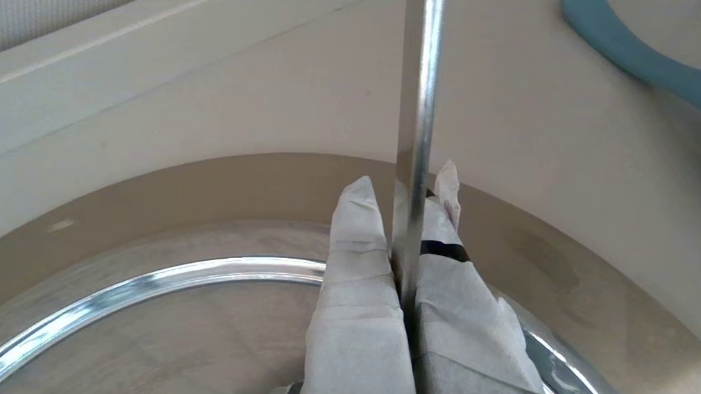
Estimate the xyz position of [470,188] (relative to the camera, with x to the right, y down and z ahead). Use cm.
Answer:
(4.3, -0.3, 16.1)

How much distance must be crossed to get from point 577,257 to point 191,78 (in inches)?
6.13

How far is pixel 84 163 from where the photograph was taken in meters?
0.159

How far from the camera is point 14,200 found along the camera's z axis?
0.152 meters

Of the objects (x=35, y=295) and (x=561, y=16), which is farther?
(x=561, y=16)

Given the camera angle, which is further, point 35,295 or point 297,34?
point 297,34

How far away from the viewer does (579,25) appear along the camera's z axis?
194mm

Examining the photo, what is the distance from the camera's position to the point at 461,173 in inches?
6.43

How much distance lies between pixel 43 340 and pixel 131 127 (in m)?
0.078

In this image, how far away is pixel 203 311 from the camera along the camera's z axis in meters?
0.131

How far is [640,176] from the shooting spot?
0.534ft

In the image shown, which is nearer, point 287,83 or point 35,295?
point 35,295

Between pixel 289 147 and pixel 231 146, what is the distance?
21 millimetres

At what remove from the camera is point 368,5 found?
0.192 meters

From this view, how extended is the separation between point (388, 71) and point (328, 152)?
0.146 feet

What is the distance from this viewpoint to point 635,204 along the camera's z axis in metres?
0.158

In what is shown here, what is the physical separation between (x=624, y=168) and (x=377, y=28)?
111 mm

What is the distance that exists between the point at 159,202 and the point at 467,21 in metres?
0.143

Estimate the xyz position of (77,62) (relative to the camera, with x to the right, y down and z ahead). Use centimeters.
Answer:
(-9.6, -4.7, 15.8)

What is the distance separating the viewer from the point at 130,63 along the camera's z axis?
6.56 inches

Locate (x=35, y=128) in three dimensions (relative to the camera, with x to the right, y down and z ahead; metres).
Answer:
(-0.116, -0.025, 0.165)
